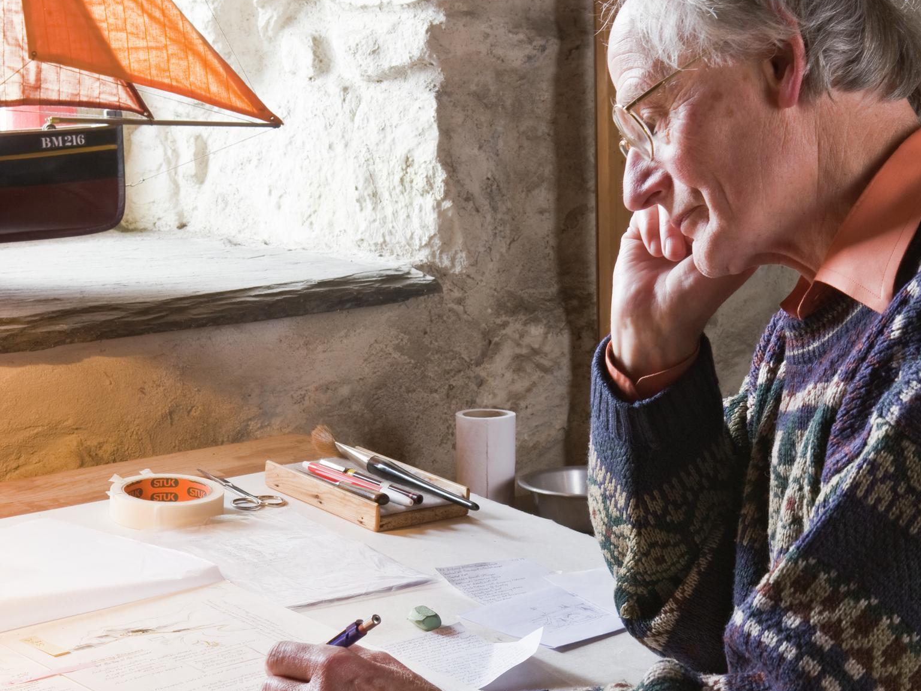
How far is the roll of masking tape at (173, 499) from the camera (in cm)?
169.7
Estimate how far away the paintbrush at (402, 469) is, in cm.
187.9
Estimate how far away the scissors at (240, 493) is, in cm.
178.0
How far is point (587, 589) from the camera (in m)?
1.532
